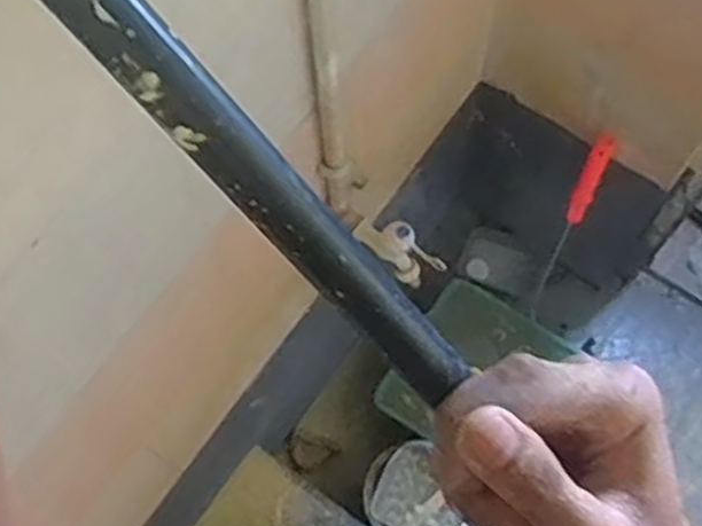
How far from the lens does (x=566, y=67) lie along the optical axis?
4.276 feet

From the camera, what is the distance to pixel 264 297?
50.21 inches

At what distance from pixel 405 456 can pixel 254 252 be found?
59.3cm

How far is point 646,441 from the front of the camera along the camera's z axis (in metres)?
0.307

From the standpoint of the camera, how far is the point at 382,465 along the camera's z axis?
1.626 metres

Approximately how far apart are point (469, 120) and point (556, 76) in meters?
0.385

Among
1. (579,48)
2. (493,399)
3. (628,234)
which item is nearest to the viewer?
(493,399)

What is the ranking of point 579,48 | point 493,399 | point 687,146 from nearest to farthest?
point 493,399, point 579,48, point 687,146

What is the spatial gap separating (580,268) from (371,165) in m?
0.767

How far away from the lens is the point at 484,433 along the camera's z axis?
0.271m

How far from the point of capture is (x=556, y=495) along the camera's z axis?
0.278 meters

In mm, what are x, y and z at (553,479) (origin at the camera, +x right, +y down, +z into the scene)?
(62, 66, 278)

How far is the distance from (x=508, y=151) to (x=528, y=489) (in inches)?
59.65

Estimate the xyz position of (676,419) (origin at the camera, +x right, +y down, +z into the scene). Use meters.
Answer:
(0.652, 0.315, 1.828)

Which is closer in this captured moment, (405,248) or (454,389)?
(454,389)

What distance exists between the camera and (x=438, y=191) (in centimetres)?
186.4

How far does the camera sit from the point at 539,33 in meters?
1.255

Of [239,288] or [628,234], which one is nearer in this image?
[239,288]

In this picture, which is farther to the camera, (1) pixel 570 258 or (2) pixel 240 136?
(1) pixel 570 258

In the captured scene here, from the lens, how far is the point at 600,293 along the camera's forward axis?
6.342 ft

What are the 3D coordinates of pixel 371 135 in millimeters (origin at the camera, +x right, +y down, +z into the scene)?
(29, -181, 1282)

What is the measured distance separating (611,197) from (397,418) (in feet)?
2.028

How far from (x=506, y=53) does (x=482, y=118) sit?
0.404 metres
